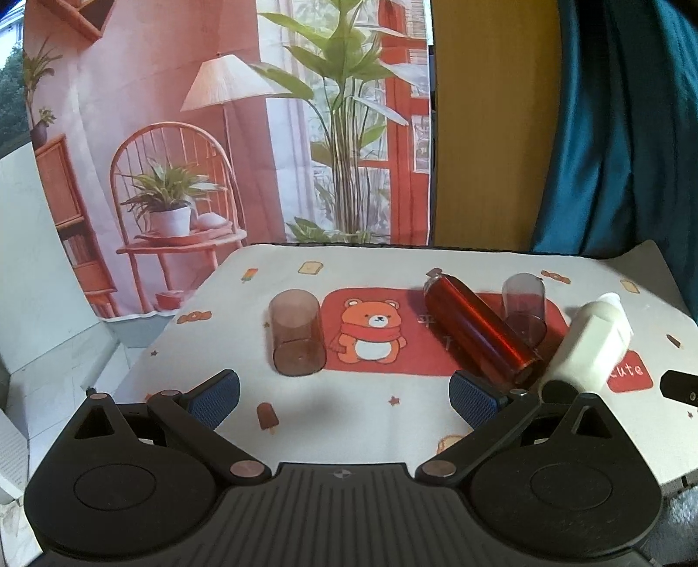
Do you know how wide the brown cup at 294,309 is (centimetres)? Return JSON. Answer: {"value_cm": 5.8}
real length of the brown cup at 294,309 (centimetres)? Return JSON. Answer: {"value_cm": 10.9}
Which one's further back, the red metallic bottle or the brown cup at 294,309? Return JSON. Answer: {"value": "brown cup"}
